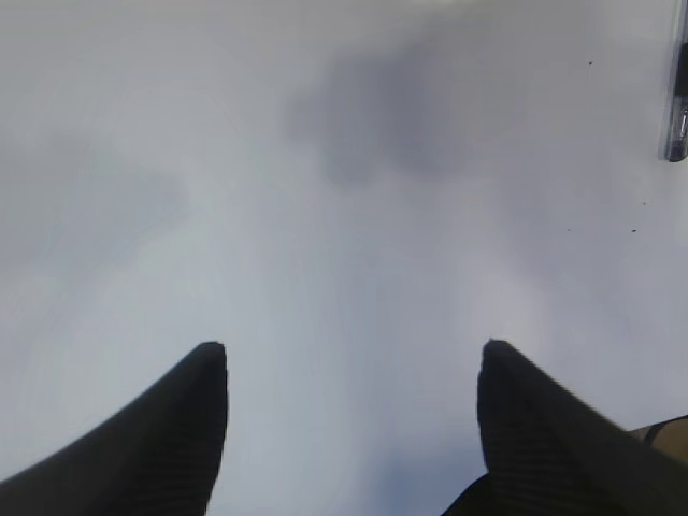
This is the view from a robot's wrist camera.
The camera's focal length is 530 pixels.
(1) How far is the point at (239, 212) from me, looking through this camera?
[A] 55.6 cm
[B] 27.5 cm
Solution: [B]
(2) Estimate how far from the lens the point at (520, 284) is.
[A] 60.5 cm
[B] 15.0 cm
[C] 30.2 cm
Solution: [C]
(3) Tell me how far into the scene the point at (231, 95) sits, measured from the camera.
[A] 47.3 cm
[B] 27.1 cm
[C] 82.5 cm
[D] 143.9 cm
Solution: [B]
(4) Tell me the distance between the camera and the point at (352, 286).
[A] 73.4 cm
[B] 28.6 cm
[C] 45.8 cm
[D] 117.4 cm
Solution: [B]
